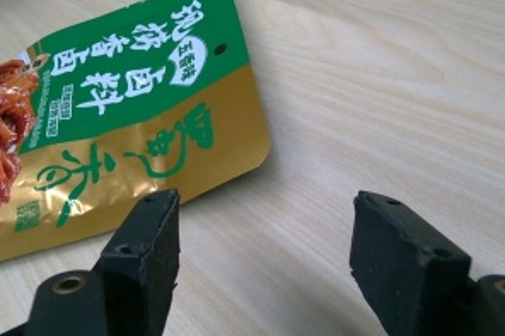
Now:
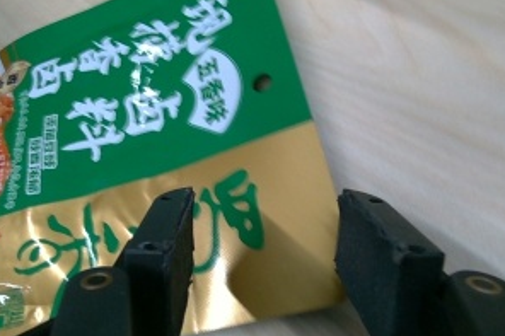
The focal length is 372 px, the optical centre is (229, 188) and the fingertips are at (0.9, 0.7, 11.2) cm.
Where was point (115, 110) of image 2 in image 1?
[117, 80]
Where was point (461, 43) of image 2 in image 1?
[362, 28]
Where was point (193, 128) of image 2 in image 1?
[172, 86]
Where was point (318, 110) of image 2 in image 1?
[263, 73]
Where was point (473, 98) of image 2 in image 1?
[369, 59]
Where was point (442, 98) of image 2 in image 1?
[348, 60]
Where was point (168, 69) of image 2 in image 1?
[157, 52]
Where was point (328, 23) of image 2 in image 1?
[274, 21]
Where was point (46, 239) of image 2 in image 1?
[60, 166]
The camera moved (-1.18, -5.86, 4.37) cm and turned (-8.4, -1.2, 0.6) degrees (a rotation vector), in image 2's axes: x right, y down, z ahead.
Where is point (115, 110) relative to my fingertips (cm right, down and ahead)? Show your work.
In image 1: (117, 80)
Lens distortion: small
With the camera's turn undone = (117, 80) rotated by (8.4, 1.2, -0.6) degrees = (118, 20)
Shift in y = 20 - 110 = -90 px
Pixels from centre = 20 - 188 = -168 px
Depth = (focal length * move down - pixels from centre * move ahead) / shift = (372 * (-5.86) - (-168) * 4.37) / (-90) = (-2179.92 - (-734.16)) / (-90) = -1445.76 / (-90) = 16.1 cm
Right of the camera = (x - centre x) * depth / focal length = (115 - 229) * 16.1 / 372 = -4.9 cm
Down from the camera = (y - centre y) * depth / focal length = (110 - 188) * 16.1 / 372 = -3.4 cm
From the fingertips = (right, down, depth) - fingertips = (-4.9, -3.4, 16.1) - (0.9, 0.7, 11.2) = (-5.8, -4.1, 4.9) cm
Would closing now pinch that exact spot? no
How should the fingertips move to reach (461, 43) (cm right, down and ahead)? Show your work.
In image 1: (362, 28)
Lens distortion: small
With the camera's turn undone = (362, 28) rotated by (8.4, 1.2, -0.6) degrees = (380, -45)
Shift in y = -45 - 43 = -88 px
Pixels from centre = -45 - 188 = -233 px
Depth = (focal length * move down - pixels from centre * move ahead) / shift = (372 * (-5.86) - (-233) * 4.37) / (-88) = (-2179.92 - (-1018.21)) / (-88) = -1161.71 / (-88) = 13.2 cm
Right of the camera = (x - centre x) * depth / focal length = (461 - 229) * 13.2 / 372 = 8.2 cm
Down from the camera = (y - centre y) * depth / focal length = (43 - 188) * 13.2 / 372 = -5.1 cm
From the fingertips = (right, down, depth) - fingertips = (8.2, -5.1, 13.2) - (0.9, 0.7, 11.2) = (7.3, -5.8, 2.0) cm
Would closing now pinch that exact spot? no
